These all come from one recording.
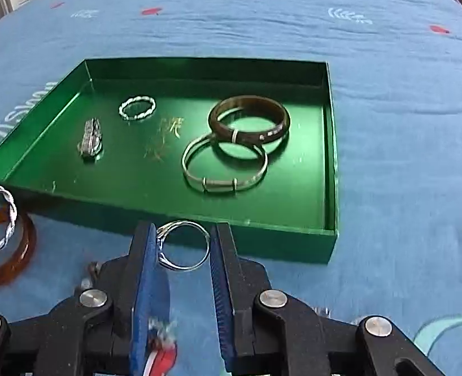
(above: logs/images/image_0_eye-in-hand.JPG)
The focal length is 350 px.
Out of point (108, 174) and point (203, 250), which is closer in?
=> point (203, 250)
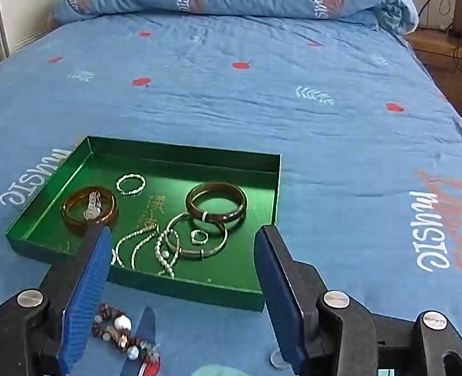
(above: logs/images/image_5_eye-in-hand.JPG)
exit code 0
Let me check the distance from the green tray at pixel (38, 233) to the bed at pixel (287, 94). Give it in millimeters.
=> 547
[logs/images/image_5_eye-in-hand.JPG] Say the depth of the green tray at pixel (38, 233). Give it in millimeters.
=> 390
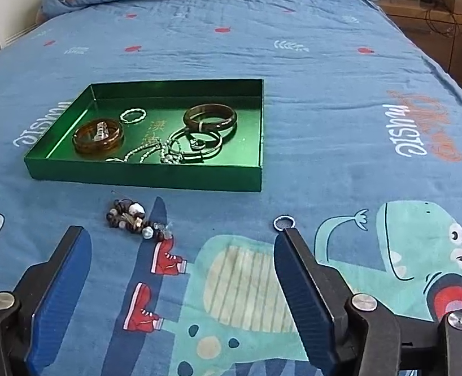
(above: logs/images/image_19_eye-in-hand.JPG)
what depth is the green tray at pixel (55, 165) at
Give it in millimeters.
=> 389
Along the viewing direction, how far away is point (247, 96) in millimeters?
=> 537
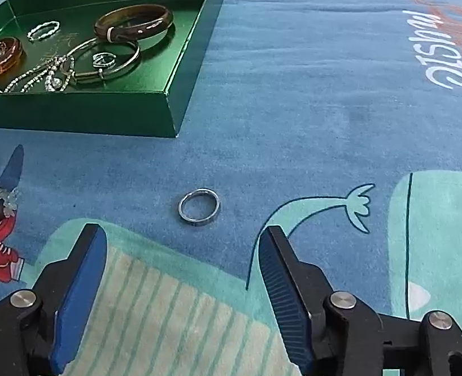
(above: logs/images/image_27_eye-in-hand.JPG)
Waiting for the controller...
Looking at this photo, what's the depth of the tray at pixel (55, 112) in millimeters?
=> 202
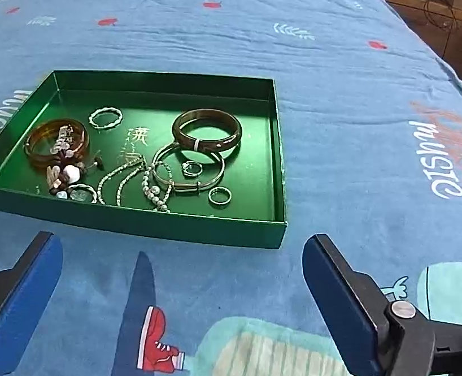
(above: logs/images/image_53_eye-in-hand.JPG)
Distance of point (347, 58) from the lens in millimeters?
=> 567
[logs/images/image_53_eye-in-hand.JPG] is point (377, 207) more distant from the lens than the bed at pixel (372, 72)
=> No
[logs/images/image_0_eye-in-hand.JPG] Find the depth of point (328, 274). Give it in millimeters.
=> 219
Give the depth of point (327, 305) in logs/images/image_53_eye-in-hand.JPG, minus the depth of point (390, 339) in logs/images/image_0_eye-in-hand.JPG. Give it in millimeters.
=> 30
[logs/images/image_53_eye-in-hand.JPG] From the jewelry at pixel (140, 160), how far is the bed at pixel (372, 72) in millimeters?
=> 418
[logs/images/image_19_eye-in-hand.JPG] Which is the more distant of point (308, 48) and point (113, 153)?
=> point (308, 48)
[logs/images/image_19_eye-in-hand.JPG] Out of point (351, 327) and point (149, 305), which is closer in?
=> point (351, 327)
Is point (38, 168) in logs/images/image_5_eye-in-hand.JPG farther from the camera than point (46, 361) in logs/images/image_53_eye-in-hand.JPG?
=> Yes
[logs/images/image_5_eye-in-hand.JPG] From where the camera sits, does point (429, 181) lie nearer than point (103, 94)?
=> Yes
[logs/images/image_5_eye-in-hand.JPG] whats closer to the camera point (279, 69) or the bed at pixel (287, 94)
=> bed at pixel (287, 94)
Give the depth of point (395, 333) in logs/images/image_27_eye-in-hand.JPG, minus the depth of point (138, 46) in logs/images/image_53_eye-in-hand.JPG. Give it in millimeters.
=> -471
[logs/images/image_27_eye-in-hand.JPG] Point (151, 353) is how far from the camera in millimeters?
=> 136
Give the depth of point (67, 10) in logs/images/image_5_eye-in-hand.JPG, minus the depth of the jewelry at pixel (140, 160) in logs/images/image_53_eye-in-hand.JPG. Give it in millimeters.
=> 933
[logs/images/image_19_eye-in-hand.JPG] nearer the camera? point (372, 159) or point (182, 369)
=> point (182, 369)
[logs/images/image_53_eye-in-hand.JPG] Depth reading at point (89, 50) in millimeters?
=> 529
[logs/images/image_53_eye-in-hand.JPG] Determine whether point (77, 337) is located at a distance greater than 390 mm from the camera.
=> No
